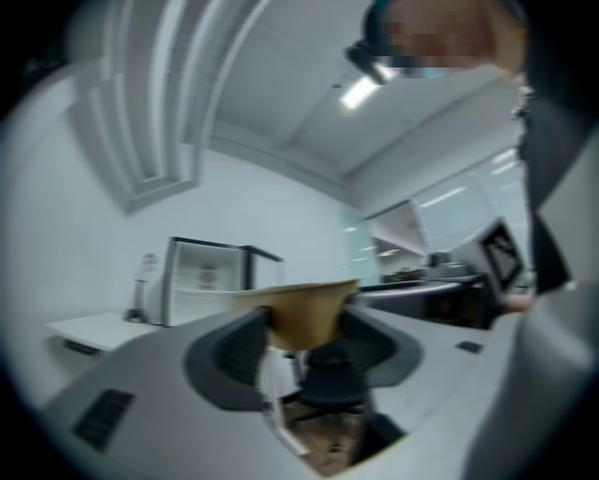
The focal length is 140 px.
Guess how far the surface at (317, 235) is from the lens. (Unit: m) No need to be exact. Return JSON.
{"result_m": 1.8}
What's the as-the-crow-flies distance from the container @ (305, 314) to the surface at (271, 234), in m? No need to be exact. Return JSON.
{"result_m": 1.3}
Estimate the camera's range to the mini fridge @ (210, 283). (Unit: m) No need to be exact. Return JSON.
{"result_m": 0.8}
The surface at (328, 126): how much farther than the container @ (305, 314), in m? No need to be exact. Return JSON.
{"result_m": 1.9}
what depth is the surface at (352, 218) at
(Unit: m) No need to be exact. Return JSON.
{"result_m": 2.4}
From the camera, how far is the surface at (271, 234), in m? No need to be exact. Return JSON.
{"result_m": 1.4}
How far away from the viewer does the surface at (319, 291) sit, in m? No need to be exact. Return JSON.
{"result_m": 0.1}
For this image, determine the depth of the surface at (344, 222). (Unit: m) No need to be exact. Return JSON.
{"result_m": 2.2}
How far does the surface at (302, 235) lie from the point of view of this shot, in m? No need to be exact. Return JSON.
{"result_m": 1.6}
